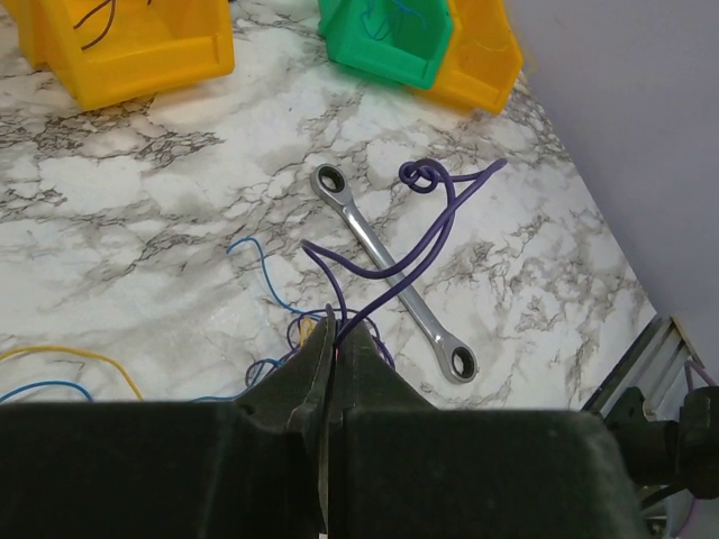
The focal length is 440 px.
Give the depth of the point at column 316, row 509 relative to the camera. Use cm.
Close to 7.0 cm.
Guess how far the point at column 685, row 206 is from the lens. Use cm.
It's 62.5 cm away.
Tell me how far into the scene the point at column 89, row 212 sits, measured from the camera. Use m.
It's about 0.275 m away.
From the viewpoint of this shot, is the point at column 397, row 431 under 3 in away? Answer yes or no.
yes
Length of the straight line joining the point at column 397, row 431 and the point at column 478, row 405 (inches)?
Just about 15.7 in.
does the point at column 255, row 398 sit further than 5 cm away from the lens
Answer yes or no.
yes
